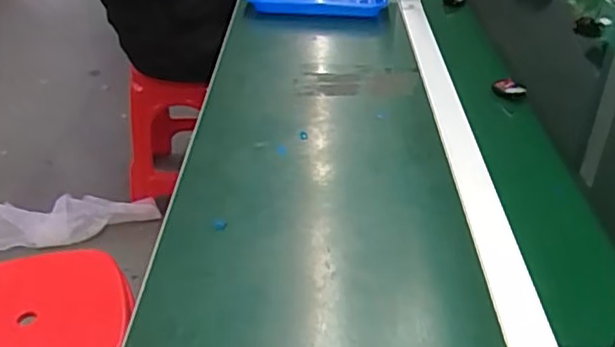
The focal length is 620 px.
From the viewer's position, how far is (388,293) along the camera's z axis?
52.7 cm

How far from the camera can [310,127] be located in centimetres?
74.6

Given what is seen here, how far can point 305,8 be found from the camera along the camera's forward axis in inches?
41.83

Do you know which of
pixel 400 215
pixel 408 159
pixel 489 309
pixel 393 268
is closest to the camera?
pixel 489 309

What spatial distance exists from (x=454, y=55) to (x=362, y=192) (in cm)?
70.1

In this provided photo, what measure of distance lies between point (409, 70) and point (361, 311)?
1.593 ft

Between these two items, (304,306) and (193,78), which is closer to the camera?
(304,306)

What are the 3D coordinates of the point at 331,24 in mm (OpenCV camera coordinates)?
(41, -245, 1035)

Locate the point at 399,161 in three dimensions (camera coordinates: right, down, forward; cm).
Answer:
(10.3, -1.3, 68.5)

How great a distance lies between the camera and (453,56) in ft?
4.117

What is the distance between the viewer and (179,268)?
0.553 m

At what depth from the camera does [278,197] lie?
2.117 feet

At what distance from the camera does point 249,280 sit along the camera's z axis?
540 mm

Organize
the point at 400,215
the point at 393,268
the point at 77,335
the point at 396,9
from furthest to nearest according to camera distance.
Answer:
the point at 396,9 → the point at 77,335 → the point at 400,215 → the point at 393,268

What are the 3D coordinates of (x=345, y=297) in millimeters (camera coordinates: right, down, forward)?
(33, 105, 521)

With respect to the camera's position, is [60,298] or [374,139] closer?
[374,139]

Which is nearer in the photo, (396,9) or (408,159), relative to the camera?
(408,159)

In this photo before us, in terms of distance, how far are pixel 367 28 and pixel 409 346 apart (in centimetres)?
67.3

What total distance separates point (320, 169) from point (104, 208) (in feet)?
3.672

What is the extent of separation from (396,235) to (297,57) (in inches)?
15.93

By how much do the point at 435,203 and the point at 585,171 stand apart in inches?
32.13

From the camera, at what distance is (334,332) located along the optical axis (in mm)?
488

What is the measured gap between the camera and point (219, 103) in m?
0.784
